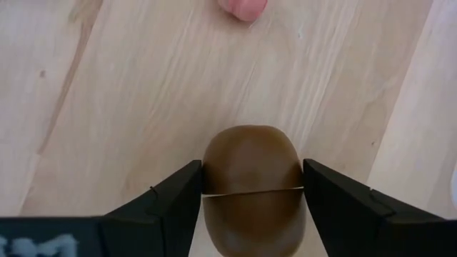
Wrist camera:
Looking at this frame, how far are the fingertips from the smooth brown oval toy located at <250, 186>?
2.4 cm

